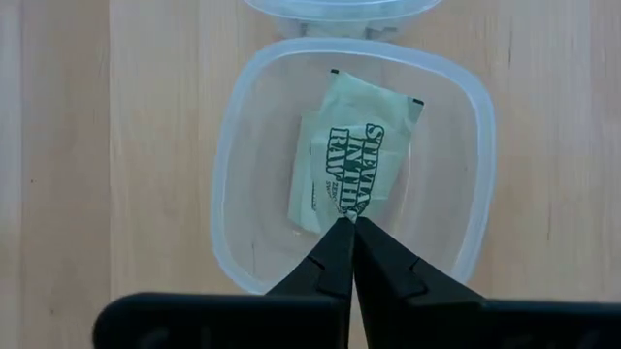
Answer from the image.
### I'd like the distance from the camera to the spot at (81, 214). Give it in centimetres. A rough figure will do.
15 cm.

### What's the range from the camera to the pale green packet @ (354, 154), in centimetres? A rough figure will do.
12 cm.

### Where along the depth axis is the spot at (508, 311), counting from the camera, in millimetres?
I'd estimate 35 mm.

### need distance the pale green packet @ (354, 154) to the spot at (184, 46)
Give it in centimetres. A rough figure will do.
10 cm

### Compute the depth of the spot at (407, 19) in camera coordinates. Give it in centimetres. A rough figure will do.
It's roughly 15 cm from the lens.

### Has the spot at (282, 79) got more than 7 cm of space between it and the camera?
Yes

